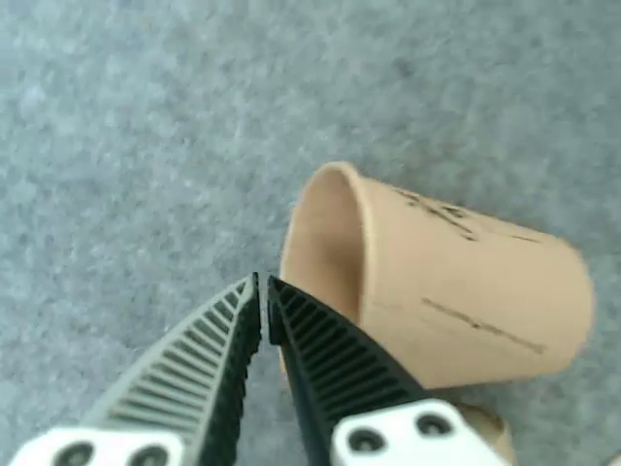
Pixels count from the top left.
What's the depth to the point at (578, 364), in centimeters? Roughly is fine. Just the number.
19
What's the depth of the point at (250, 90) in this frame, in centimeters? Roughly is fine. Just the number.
17
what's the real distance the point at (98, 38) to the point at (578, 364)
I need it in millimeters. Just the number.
233
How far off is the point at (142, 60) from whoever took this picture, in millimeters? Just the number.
159
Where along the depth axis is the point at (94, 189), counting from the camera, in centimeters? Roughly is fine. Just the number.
16
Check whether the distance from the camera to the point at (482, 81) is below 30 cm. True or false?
true
